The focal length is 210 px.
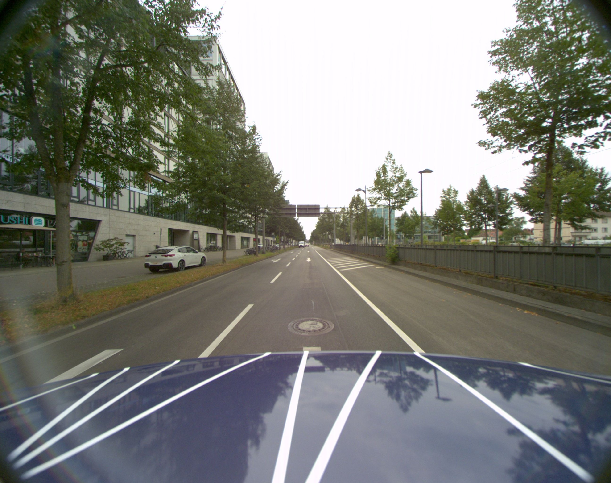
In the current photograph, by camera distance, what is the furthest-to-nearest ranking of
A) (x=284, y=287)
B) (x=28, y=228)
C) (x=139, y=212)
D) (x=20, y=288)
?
(x=139, y=212) → (x=28, y=228) → (x=20, y=288) → (x=284, y=287)

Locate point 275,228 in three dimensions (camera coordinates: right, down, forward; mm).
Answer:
(-6367, -3079, 43630)

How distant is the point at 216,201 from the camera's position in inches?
535

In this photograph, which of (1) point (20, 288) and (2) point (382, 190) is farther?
(2) point (382, 190)

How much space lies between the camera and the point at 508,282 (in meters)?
5.64

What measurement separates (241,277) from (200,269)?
441cm

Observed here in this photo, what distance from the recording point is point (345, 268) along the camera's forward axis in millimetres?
12830

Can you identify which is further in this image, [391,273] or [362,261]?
[362,261]

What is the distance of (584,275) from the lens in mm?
4086

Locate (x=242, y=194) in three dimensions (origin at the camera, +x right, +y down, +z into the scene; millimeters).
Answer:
(-4721, -3573, 15689)

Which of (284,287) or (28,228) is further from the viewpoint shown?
(28,228)

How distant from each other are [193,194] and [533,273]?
16474 mm

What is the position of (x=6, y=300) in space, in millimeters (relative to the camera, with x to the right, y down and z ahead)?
(-10065, 1883, 7192)

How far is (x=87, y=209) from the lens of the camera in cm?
1836

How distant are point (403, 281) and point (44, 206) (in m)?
24.0

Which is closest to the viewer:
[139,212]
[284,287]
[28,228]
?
[284,287]

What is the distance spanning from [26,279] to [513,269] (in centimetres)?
2025

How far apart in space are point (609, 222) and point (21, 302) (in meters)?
118

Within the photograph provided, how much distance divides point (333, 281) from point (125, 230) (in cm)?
2421

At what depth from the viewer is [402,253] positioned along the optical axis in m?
12.0

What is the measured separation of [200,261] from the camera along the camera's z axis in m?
15.3

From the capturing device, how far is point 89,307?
5.51 metres

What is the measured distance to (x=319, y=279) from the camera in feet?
31.1
